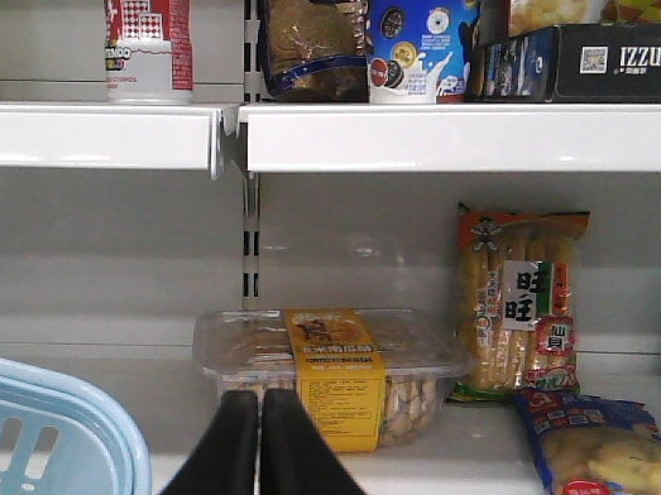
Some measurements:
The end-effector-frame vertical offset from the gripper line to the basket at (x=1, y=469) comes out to 12.9 centimeters down.
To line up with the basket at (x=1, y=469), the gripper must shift left.
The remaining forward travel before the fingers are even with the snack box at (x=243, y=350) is 39.2 centimeters.
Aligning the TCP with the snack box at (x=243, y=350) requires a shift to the left.
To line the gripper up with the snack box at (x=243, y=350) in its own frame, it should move 1.1 centimeters left and 18.4 centimeters down.
